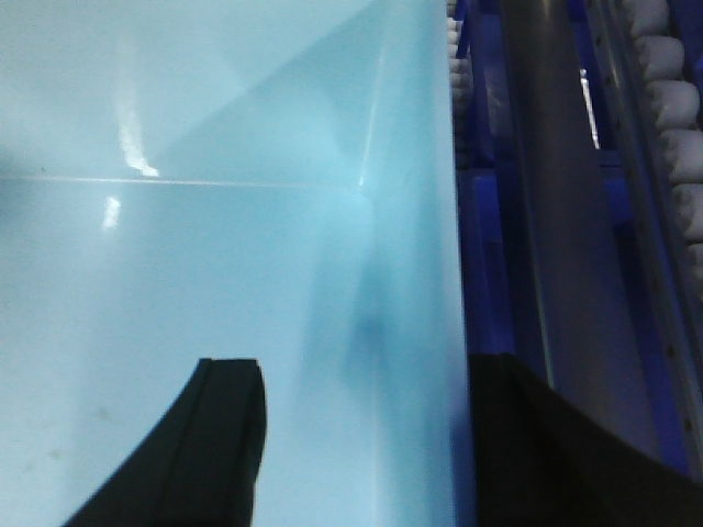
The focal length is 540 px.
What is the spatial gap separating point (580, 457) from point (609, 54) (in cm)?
35.3

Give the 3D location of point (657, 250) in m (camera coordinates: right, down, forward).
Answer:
(0.169, 0.003, 0.300)

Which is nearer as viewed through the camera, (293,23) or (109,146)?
(293,23)

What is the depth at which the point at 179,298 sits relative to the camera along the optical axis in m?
0.220

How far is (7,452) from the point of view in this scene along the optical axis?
202 millimetres

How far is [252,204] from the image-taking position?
9.12 inches

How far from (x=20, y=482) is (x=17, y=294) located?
72mm

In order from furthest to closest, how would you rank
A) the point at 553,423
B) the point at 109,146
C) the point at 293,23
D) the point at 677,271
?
the point at 677,271, the point at 109,146, the point at 293,23, the point at 553,423

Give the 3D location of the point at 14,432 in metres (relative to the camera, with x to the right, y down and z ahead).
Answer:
(-0.129, 0.072, 0.209)

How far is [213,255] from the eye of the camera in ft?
0.736

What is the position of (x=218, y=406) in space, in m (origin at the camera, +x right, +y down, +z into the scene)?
(-0.023, 0.028, 0.094)

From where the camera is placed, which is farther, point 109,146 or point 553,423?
point 109,146

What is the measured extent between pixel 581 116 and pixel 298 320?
171 mm

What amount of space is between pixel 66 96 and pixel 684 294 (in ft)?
0.990

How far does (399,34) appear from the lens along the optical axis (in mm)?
197

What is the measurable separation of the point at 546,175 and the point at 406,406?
0.143 meters

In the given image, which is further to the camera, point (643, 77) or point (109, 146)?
point (643, 77)

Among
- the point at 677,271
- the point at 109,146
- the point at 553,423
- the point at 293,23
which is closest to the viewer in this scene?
the point at 553,423

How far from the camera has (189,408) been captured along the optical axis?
94 millimetres

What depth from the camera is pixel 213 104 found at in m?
0.209

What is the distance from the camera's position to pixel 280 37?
0.616ft

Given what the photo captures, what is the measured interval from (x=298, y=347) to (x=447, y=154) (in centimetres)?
10.0

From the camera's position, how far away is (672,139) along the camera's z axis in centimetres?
30.9
